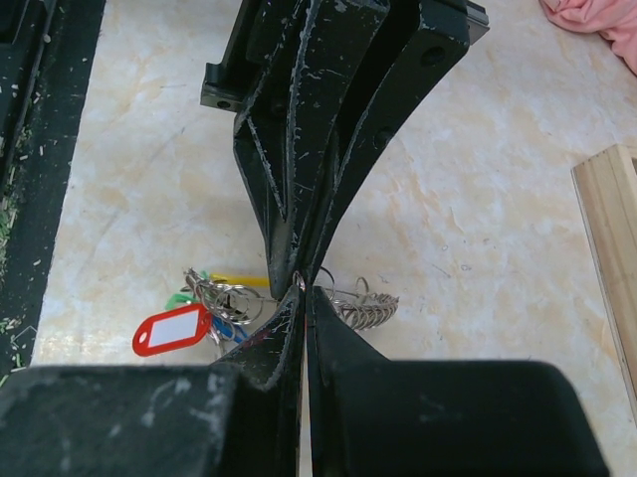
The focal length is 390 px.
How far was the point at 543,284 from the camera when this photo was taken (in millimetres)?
356

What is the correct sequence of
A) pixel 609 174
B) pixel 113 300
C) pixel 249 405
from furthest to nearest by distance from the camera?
pixel 609 174
pixel 113 300
pixel 249 405

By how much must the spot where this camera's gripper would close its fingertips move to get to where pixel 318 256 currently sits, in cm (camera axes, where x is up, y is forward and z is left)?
(1.4, 1.5, -0.4)

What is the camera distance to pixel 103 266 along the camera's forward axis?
0.821ft

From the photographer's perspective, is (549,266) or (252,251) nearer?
(252,251)

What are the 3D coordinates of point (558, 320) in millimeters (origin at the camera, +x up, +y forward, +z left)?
(-71, 348, -216)

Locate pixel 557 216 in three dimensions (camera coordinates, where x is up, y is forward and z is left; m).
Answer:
(0.026, 0.392, -0.243)

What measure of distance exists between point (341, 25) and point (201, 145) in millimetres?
215

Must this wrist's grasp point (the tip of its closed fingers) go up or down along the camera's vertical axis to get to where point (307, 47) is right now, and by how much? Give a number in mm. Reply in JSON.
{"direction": "up", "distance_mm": 77}

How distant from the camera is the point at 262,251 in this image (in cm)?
28.6

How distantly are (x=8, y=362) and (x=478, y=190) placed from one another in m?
0.385

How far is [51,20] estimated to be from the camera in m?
0.311

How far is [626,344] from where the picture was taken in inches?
13.74

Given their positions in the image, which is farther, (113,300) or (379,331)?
(379,331)

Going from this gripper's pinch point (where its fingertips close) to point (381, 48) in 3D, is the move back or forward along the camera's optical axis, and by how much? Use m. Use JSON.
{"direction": "back", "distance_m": 0.026}

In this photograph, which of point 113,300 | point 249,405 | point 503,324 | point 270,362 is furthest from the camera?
point 503,324

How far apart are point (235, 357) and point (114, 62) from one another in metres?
0.309

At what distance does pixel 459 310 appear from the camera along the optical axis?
319 millimetres

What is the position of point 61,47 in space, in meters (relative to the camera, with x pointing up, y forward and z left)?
(0.156, 0.308, 0.205)

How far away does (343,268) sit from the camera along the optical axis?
0.301 metres

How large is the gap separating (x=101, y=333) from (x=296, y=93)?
199 millimetres

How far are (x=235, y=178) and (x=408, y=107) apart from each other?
18.8 cm

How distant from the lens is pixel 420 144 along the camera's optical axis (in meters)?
0.367

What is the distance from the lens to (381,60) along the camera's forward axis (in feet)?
0.404

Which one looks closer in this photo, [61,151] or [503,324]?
[61,151]

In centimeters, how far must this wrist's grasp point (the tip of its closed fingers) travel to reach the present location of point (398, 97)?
7.8

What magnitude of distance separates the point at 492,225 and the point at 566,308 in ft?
0.336
